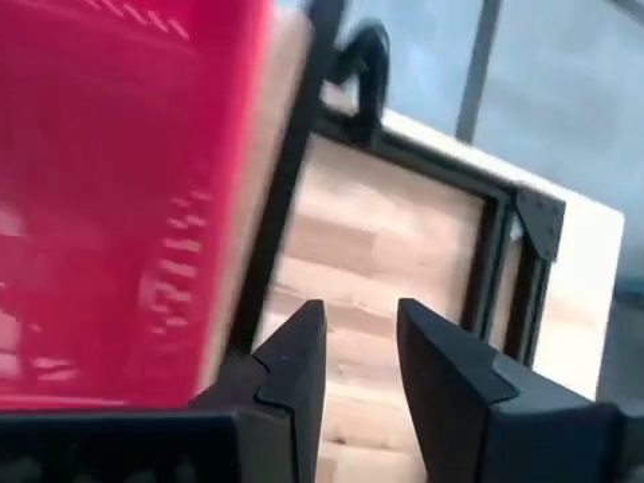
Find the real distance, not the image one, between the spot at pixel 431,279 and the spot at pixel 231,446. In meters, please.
I'd say 0.368 metres.
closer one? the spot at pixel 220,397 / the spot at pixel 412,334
The spot at pixel 220,397 is closest.
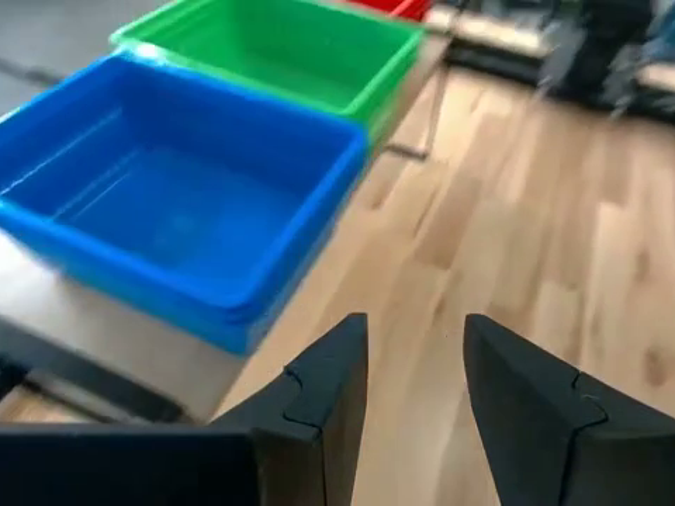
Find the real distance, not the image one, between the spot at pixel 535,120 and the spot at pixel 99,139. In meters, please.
I'd say 0.531 metres.
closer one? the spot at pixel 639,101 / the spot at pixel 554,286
The spot at pixel 554,286 is closest.
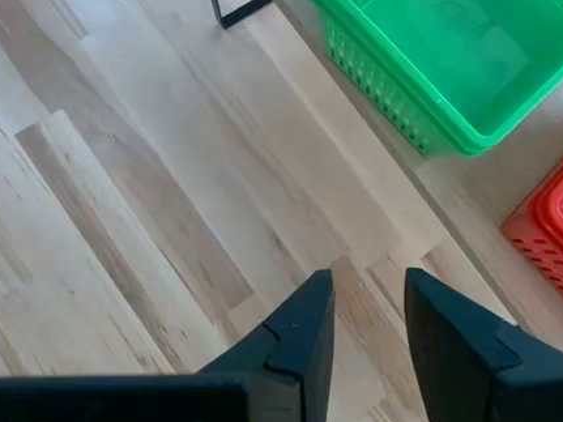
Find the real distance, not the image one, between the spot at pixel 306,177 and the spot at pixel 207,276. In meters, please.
I'd say 0.122 metres.
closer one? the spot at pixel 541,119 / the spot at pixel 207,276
The spot at pixel 541,119 is closest.
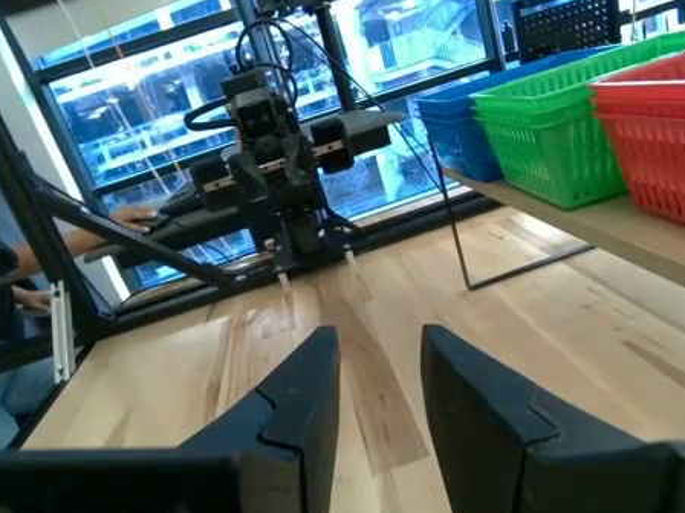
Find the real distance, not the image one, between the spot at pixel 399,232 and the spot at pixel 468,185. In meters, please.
I'd say 0.339 metres.
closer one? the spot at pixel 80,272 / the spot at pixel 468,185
The spot at pixel 468,185 is closest.
